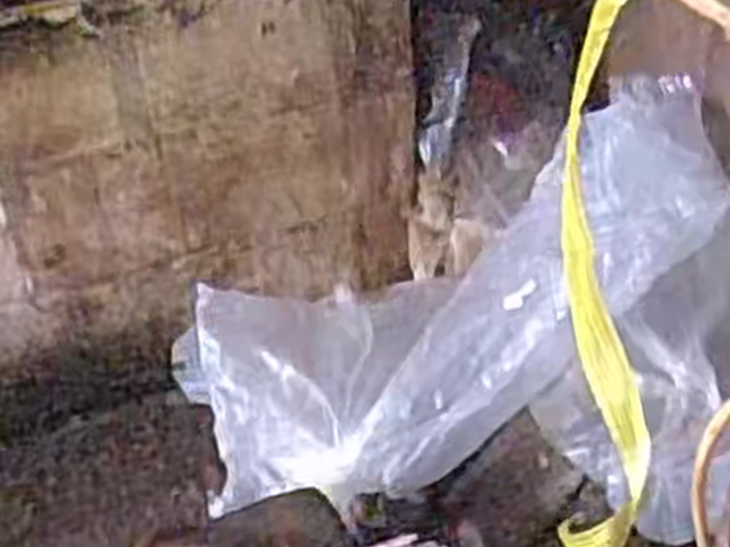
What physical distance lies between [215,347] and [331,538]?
0.322 metres

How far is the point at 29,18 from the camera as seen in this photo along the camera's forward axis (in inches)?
59.18

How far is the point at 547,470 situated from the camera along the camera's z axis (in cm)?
154.8

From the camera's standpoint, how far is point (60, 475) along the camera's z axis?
5.932 feet

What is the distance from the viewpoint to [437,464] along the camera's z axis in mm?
1536

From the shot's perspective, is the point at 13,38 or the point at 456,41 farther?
the point at 456,41

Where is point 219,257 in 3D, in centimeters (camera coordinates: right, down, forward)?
(-21.6, -2.4, 182.8)

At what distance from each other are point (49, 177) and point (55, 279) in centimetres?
16.9

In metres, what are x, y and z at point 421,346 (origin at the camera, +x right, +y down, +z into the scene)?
(0.075, 0.096, 1.594)

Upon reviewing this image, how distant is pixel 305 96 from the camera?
1710 mm

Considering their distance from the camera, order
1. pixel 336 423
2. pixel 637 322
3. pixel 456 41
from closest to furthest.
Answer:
pixel 637 322
pixel 336 423
pixel 456 41

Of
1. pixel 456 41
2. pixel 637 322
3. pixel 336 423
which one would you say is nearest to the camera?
pixel 637 322

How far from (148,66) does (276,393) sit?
1.508 ft

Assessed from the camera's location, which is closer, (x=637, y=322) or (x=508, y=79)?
(x=637, y=322)

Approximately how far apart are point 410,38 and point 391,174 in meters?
0.219

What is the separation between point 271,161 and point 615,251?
0.574 metres

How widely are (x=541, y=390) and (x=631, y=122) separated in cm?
37.5

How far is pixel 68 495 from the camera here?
1773 millimetres

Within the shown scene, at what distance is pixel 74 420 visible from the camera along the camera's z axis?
6.073 ft

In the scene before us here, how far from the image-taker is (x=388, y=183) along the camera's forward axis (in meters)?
1.856

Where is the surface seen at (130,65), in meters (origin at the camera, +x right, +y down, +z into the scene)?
(-0.301, -0.268, 1.584)

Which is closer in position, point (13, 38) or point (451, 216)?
point (13, 38)

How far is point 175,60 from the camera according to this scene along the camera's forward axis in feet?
5.272
